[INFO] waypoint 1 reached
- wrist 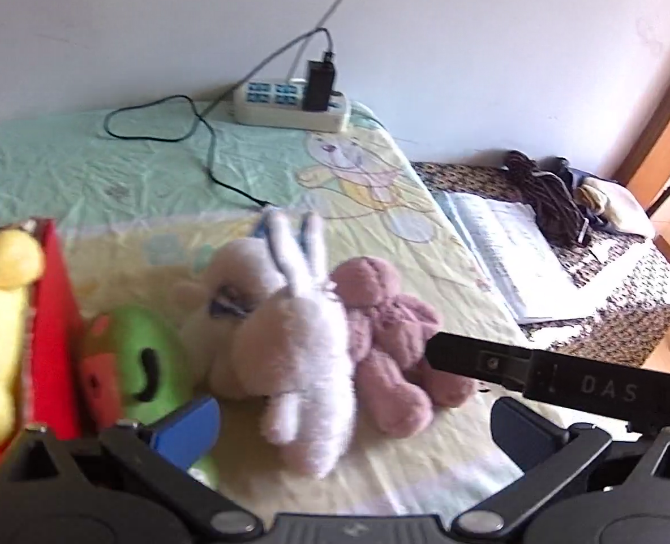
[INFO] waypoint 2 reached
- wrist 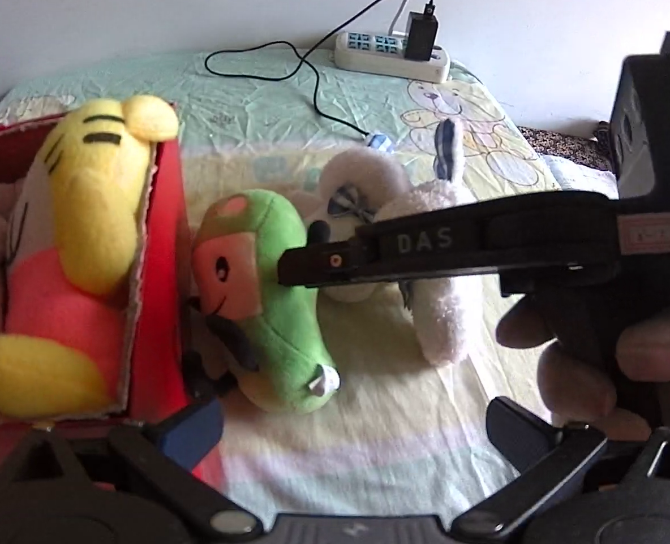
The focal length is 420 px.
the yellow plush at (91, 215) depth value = 13 centimeters.
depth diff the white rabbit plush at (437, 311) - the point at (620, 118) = 11 centimeters.
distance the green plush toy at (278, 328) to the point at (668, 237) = 18 centimeters.
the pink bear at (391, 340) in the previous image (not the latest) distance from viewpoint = 32 centimeters.
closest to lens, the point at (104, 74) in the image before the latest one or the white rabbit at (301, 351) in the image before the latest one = The white rabbit at (301, 351) in the image before the latest one.
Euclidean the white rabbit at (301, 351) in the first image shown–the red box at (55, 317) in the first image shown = 15 centimeters.
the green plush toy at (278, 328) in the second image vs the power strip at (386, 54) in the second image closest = The green plush toy.
